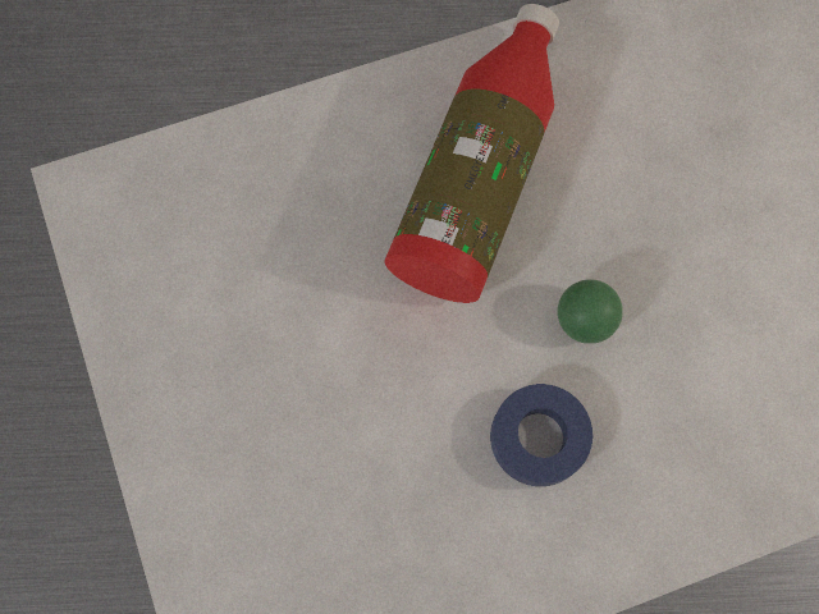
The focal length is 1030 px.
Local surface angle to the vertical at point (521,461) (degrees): 90
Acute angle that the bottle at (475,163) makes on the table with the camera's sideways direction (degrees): 68
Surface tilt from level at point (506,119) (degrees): 14
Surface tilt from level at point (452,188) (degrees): 13
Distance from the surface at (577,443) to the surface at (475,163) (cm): 19.2
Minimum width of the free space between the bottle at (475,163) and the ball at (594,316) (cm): 5.0
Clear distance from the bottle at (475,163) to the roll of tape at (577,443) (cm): 6.4
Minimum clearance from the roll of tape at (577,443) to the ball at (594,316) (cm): 3.4
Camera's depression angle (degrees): 73
